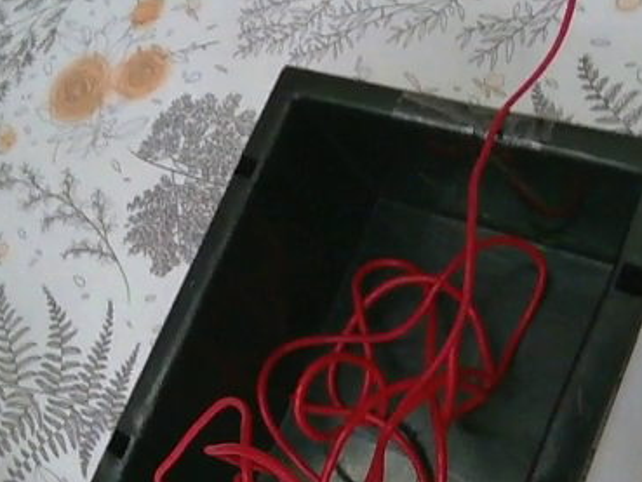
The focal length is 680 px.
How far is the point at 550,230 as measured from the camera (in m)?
0.220

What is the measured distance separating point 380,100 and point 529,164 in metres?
0.045

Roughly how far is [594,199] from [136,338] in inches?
7.92

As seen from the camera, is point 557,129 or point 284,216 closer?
point 557,129

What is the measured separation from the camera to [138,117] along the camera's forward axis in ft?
1.124

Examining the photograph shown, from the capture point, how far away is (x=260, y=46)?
0.325 m

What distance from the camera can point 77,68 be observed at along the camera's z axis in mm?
373

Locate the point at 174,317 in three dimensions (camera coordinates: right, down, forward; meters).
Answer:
(-0.043, 0.023, 0.199)

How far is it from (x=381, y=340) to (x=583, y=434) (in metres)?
0.101

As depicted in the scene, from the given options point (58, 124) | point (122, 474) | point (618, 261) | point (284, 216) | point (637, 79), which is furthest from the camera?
point (58, 124)

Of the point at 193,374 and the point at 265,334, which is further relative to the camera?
the point at 265,334

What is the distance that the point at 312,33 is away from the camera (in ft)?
1.035

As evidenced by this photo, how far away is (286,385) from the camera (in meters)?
0.250

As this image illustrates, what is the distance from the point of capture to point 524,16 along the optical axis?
275mm

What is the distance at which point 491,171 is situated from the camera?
194mm

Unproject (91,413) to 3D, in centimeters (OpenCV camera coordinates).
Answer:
(-10.1, 7.6, 29.5)

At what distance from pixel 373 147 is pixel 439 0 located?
112 mm

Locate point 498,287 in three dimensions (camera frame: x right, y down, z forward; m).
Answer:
(0.063, 0.017, 0.239)

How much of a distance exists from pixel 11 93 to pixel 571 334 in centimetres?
32.8

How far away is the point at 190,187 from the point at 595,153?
0.644ft

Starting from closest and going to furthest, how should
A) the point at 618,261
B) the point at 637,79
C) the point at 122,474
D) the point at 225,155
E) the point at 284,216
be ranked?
the point at 618,261 → the point at 122,474 → the point at 284,216 → the point at 637,79 → the point at 225,155

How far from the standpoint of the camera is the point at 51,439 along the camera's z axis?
0.299 metres

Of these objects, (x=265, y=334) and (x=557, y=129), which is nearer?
(x=557, y=129)
